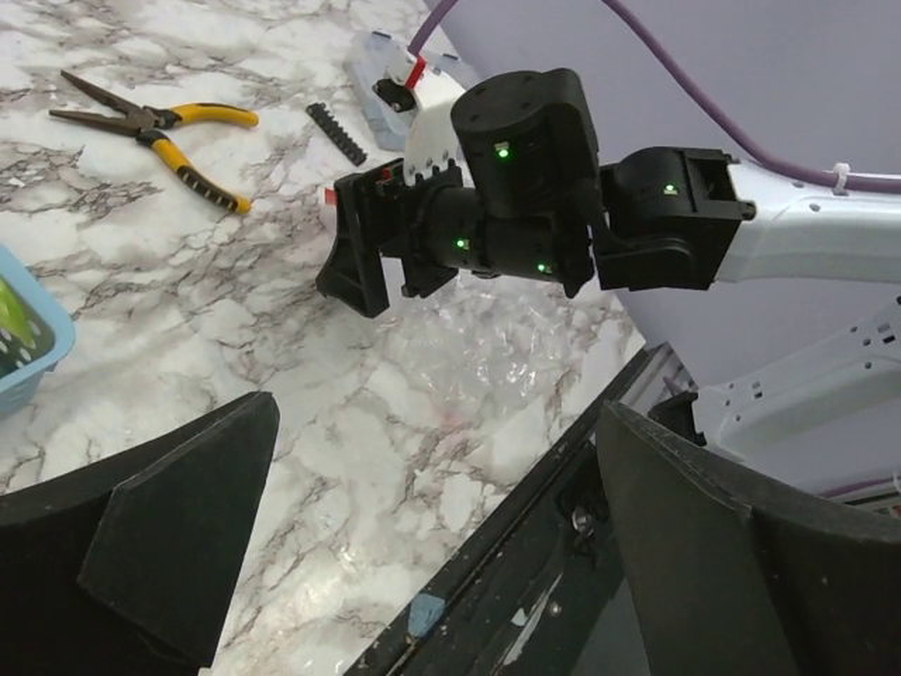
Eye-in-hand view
| the crinkled bag at pixel <479, 352> left or right of hand | right |
| remaining stroke from the gripper tips to the crinkled bag at pixel <479, 352> | 289 mm |
